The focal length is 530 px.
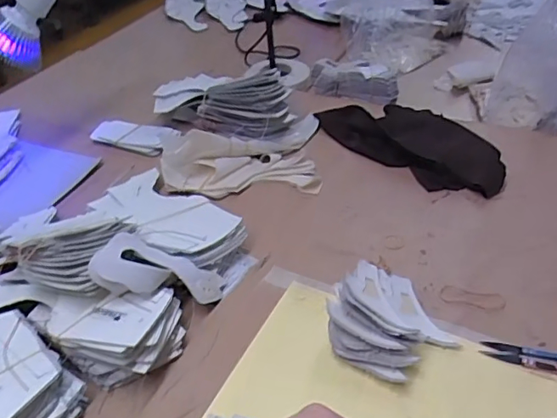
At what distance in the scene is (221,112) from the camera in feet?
2.288

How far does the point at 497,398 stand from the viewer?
0.438 metres

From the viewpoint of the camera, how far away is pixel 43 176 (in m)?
0.712

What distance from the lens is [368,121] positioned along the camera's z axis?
710 millimetres

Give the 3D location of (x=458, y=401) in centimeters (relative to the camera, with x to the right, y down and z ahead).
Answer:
(14.7, 15.7, 43.7)

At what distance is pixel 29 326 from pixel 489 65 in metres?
0.830

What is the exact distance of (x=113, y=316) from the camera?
461 mm

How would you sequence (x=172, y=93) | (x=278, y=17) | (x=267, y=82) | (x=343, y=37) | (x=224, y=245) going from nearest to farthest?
(x=224, y=245) < (x=267, y=82) < (x=172, y=93) < (x=343, y=37) < (x=278, y=17)

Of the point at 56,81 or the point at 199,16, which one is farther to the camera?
the point at 199,16

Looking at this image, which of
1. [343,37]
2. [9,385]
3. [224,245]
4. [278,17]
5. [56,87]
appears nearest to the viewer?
[9,385]

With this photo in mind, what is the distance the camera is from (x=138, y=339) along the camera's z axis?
435 mm

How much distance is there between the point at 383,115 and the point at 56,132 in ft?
1.595

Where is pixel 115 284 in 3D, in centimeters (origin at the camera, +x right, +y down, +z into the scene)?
(-14.1, 6.5, 46.2)

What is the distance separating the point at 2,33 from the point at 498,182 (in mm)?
607

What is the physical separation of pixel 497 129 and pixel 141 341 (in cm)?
56.3

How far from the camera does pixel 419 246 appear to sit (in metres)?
0.570

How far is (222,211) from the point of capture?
0.568 metres

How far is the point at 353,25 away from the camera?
1.036 m

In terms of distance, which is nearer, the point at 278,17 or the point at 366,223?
the point at 366,223

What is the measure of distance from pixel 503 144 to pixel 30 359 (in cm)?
58.9

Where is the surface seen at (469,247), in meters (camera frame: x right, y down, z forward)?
(0.203, 0.041, 0.567)

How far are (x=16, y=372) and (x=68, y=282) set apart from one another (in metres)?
0.082
